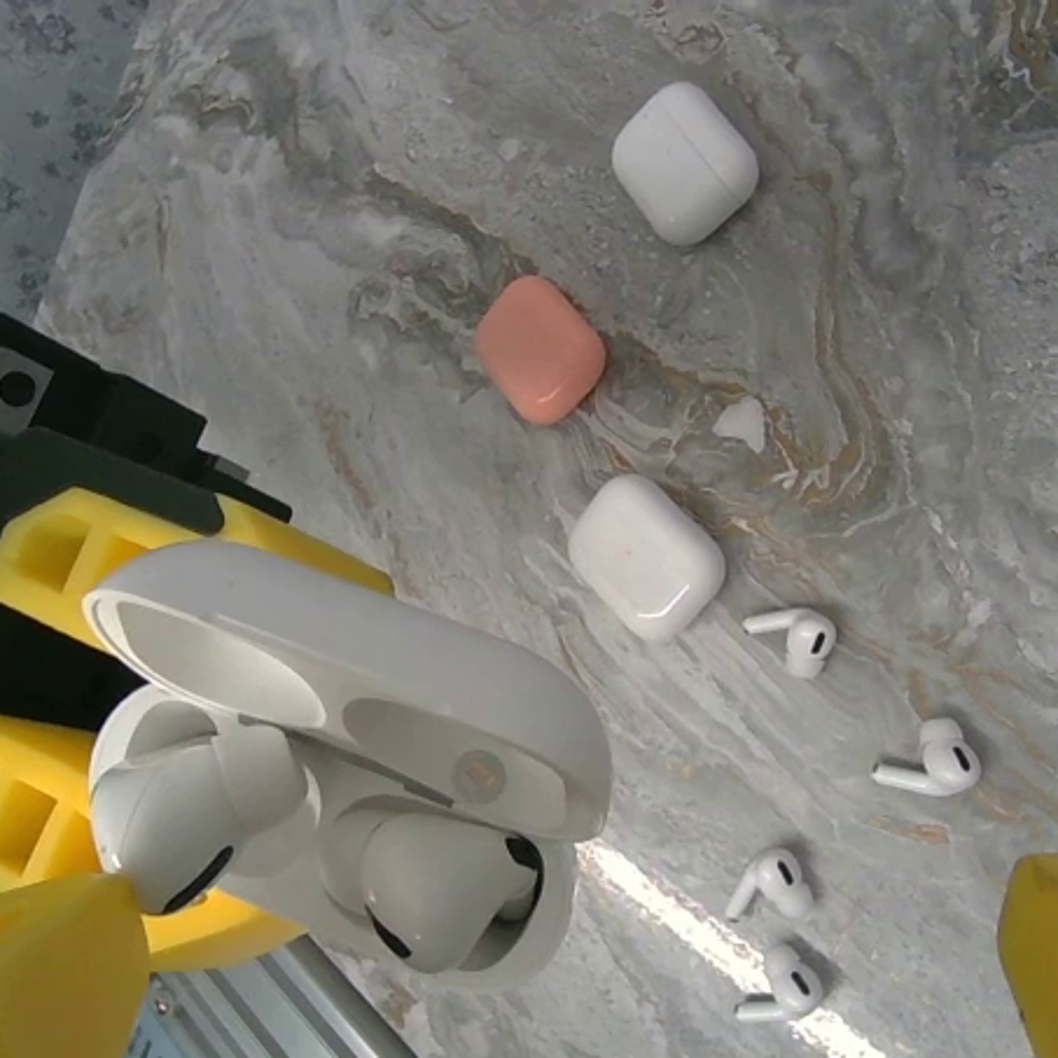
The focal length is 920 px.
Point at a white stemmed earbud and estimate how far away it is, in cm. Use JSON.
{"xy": [809, 631], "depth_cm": 29.6}
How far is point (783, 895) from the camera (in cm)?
29.5
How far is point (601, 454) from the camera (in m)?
0.365
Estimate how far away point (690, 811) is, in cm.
32.7
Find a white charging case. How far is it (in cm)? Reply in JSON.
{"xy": [421, 713], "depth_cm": 9.4}
